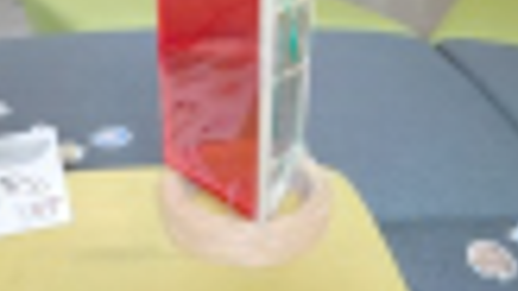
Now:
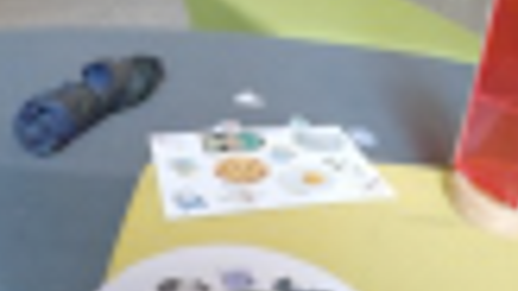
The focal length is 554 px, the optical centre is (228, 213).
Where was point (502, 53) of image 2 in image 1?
out of view
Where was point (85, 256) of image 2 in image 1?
out of view
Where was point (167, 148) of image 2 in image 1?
out of view
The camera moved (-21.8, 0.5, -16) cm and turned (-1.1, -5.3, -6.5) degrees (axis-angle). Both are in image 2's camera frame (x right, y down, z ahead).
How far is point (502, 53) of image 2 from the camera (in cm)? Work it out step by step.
Same point in image 1: out of view, so can't triangulate
Estimated depth ≈ 40.8 cm
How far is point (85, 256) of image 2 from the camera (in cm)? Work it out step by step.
Same point in image 1: out of view, so can't triangulate
Estimated depth ≈ 73.4 cm
